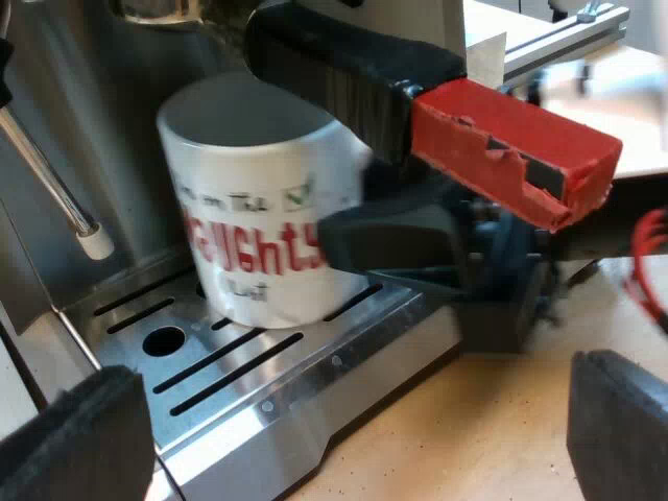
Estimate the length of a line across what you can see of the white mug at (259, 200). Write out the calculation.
Physical span ≈ 8.0 cm
Edge pixels: (183, 221), (365, 172)
Span in the image = sqrt((365 - 183)^2 + (221 - 172)^2) = 188 px
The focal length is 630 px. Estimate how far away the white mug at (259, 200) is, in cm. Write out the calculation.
Depth = focal length * physical span / span in the image = 630 * 8.0 / 188 = 26.8 cm
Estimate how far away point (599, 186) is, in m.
0.135
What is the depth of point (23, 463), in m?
0.084
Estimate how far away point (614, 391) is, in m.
0.099
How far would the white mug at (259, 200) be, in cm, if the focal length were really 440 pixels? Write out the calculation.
Depth = focal length * physical span / span in the image = 440 * 8.0 / 188 = 18.7 cm
